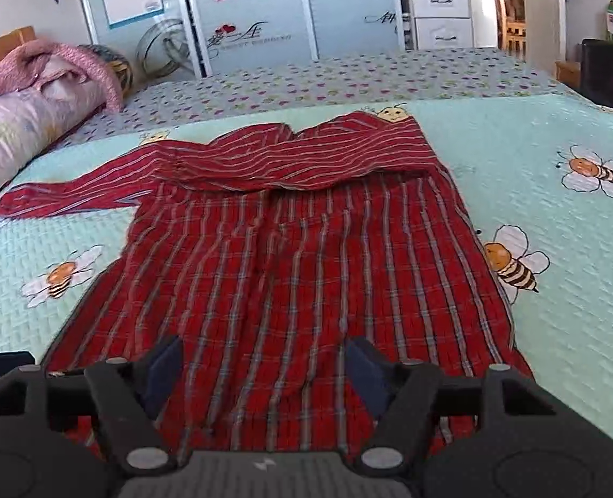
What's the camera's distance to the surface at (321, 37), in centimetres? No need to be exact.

210 centimetres or so.

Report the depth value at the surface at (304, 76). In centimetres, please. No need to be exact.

Somewhere near 121 centimetres.

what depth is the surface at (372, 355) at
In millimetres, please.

Depth: 108 millimetres.

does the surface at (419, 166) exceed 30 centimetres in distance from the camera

Yep

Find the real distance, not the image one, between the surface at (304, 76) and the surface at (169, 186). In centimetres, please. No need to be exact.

Straight line: 80 centimetres.

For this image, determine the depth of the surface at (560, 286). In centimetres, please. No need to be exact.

Maybe 35 centimetres.

